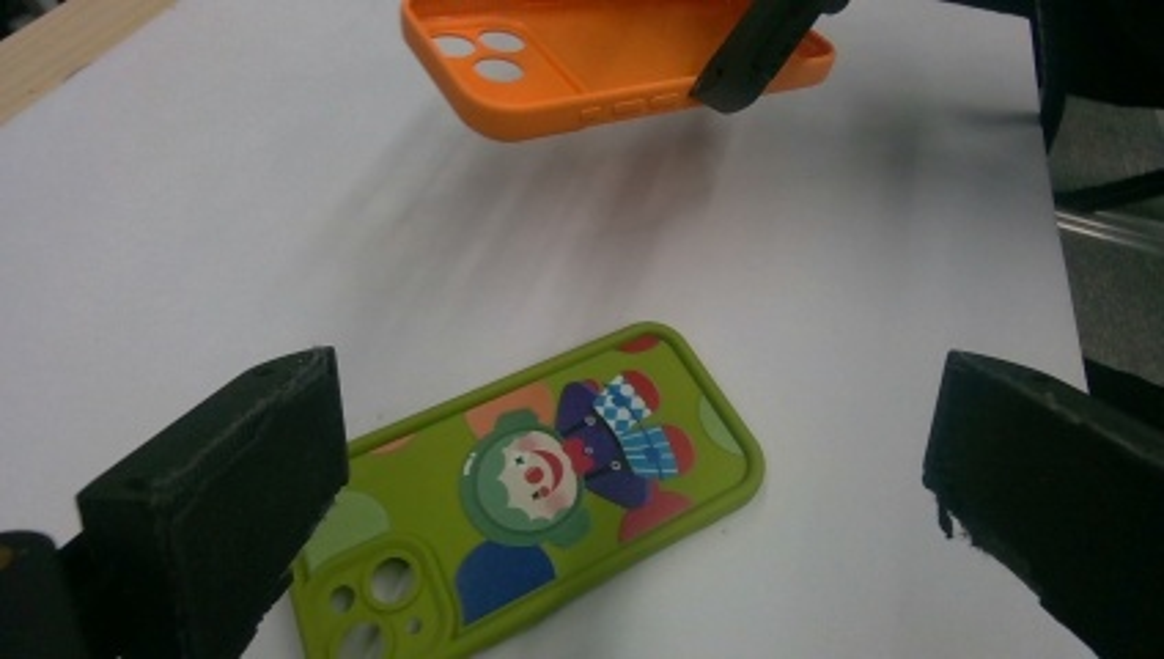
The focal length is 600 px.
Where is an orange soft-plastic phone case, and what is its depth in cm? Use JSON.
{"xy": [547, 67], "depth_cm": 20.6}
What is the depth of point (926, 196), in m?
0.294
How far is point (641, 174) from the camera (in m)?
0.290
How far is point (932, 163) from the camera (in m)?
0.307
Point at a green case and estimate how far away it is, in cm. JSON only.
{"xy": [539, 481], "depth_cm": 19.3}
